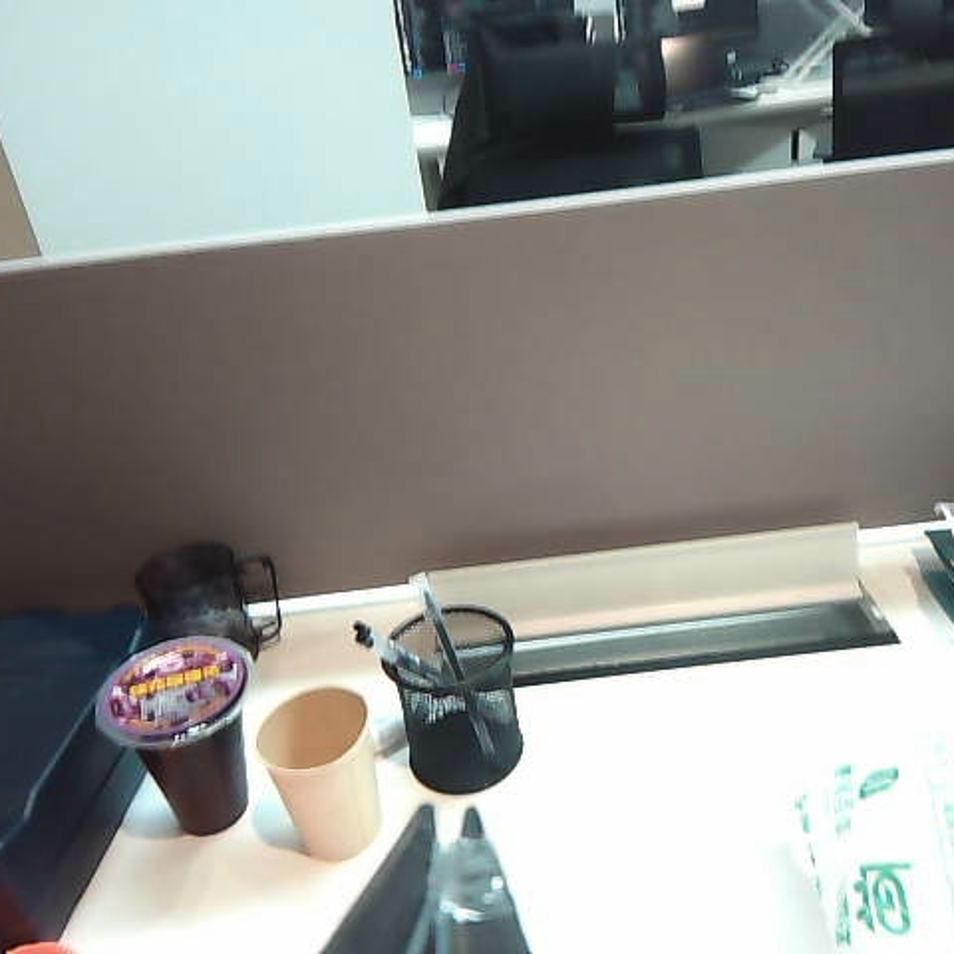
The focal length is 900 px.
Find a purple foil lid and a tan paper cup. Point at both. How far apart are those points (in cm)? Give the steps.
Purple foil lid: at (183, 732), depth ≈ 54.8 cm
Tan paper cup: at (320, 772), depth ≈ 53.4 cm
Gap in the image plane ≈ 8.8 cm
Depth gap = 54.8 - 53.4 = 1.4 cm
Straight-line distance = √(gap in the image plane² + depth gap²) = √(8.8² + 1.4²) = 8.9 cm
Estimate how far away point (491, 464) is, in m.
0.752
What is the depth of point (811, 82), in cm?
351.9
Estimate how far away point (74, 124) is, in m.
1.769
